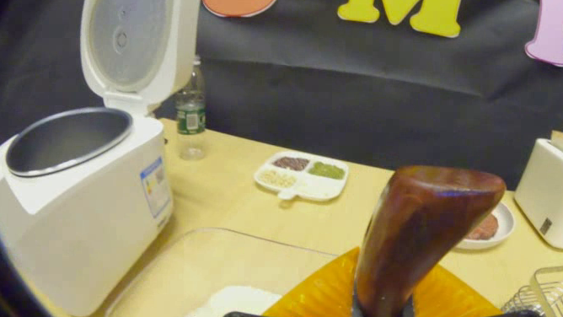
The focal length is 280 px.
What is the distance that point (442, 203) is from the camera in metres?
0.053

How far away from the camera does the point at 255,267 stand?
30.7 centimetres

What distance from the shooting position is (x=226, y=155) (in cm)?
62.4

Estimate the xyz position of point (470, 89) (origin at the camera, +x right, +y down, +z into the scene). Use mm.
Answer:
(499, -215, 581)

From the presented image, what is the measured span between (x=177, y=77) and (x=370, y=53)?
21.66 inches

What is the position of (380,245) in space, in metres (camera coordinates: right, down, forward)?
(0.026, 0.028, 0.068)

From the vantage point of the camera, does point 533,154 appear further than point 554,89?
No

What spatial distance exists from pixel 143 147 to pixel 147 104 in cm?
7.2

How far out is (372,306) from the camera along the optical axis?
3.16 inches

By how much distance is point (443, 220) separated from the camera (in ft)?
0.177

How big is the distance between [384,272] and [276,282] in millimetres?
247

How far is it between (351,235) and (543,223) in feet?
1.112

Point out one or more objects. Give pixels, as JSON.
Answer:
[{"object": "clear container", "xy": [204, 282]}]

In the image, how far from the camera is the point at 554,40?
1.277ft

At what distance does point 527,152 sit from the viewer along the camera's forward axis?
57.0cm

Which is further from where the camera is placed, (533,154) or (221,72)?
(221,72)

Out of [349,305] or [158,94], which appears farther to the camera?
[158,94]

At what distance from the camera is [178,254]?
0.318 metres
